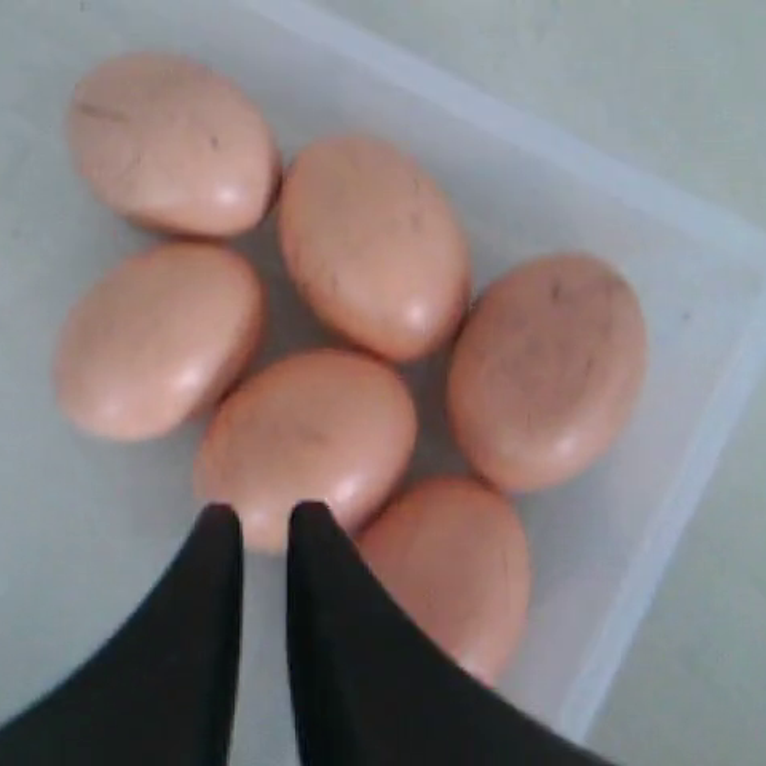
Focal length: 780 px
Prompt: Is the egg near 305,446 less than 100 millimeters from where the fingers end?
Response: yes

